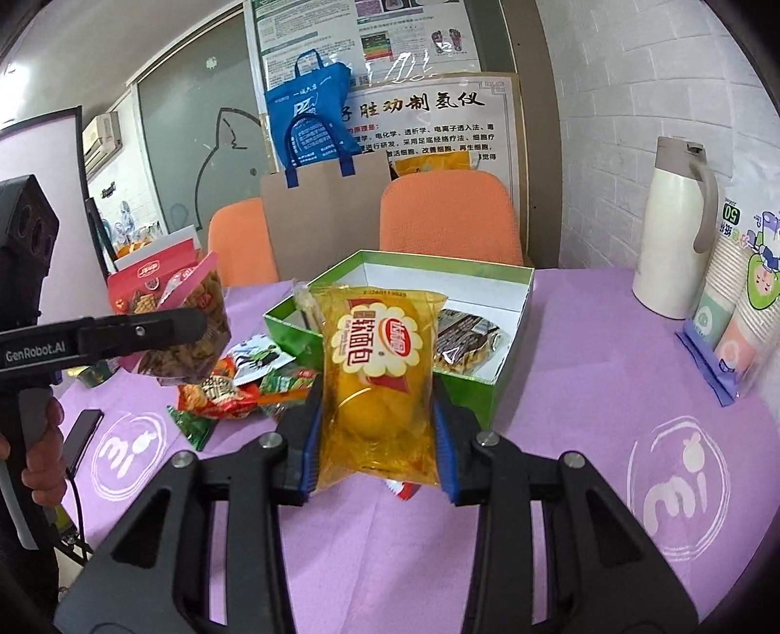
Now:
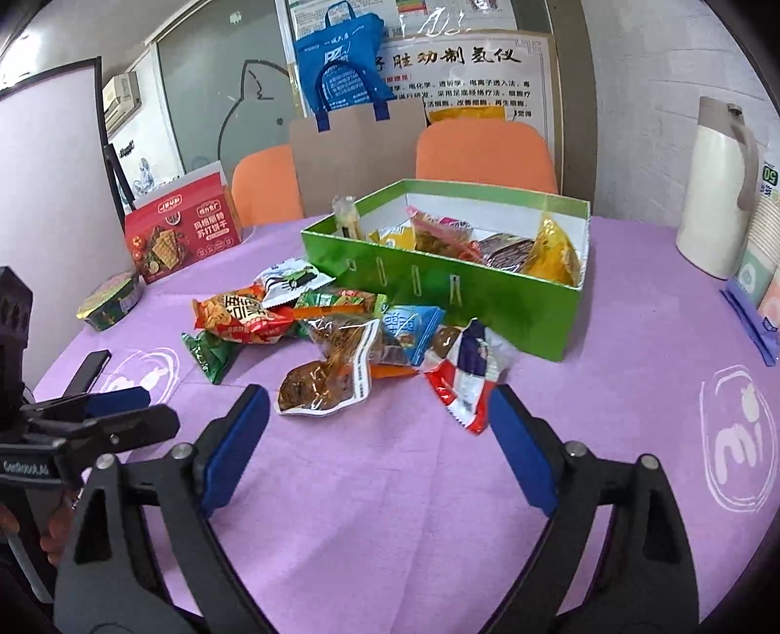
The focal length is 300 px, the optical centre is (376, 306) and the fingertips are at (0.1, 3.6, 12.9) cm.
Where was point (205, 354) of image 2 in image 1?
[188, 427]
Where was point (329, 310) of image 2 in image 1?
[287, 395]
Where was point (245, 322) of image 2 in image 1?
[219, 401]
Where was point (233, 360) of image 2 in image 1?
[212, 431]
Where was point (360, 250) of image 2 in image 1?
[312, 339]
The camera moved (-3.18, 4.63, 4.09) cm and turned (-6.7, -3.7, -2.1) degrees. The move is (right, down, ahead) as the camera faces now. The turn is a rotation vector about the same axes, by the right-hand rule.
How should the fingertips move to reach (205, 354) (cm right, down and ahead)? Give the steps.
Same point in image 1: (188, 427)
Lens distortion: too large to triangulate
Depth ≈ 24.3 cm
Right of the camera ≈ -15.8 cm
Down from the camera ≈ 4.5 cm
Offset = (right, down, depth) - fingertips = (-15.8, 4.5, 24.3) - (0.1, 3.6, 12.9) = (-15.9, 0.9, 11.4) cm
Between the fingers? no
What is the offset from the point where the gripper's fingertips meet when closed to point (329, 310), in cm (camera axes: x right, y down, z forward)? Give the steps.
Same point in image 1: (287, 395)
Lens distortion: too large to triangulate
Depth ≈ 23.9 cm
Right of the camera = (x - centre x) × depth / focal length = (329 - 376) × 23.9 / 300 = -3.7 cm
Down from the camera = (y - centre y) × depth / focal length = (310 - 306) × 23.9 / 300 = 0.3 cm
Offset = (right, down, depth) - fingertips = (-3.7, 0.3, 23.9) - (0.1, 3.6, 12.9) = (-3.8, -3.3, 11.0) cm
Between the fingers? no
